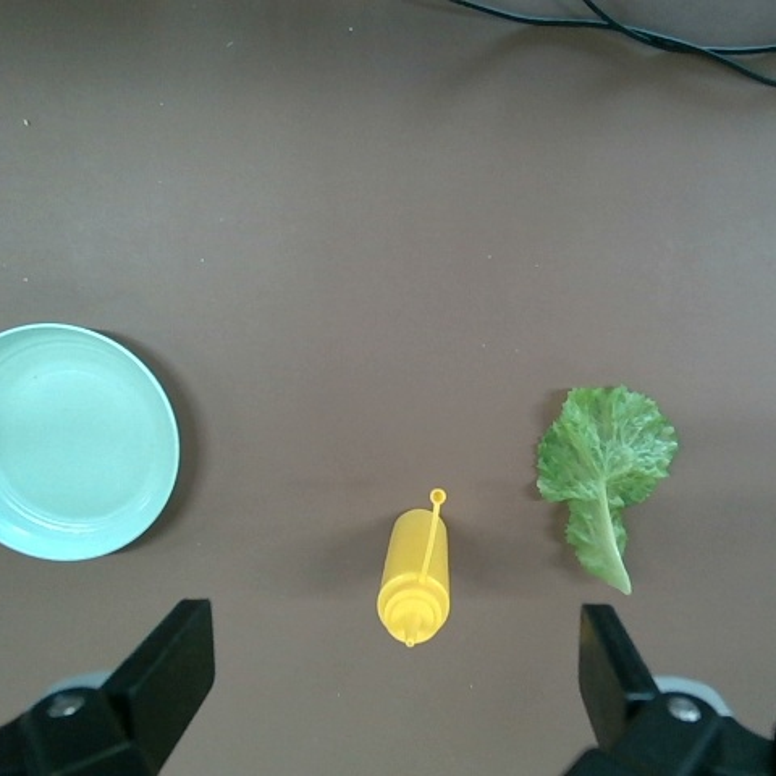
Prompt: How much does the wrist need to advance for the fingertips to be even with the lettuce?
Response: 356 millimetres

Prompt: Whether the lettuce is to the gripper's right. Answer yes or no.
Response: yes

